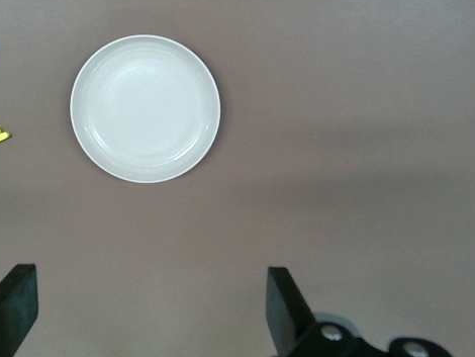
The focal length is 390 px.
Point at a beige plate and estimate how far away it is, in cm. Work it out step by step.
Location: (147, 107)
Edge pixels: (70, 108), (220, 108)
Span in pixels = 220 - 70 = 150 px
Physical span ≈ 19.9 cm
Depth = focal length · physical span / span in pixels = 390 · 19.9 / 150 = 51.7 cm
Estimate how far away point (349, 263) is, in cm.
58.7
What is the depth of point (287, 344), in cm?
11.9
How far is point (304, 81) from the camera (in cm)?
53.1
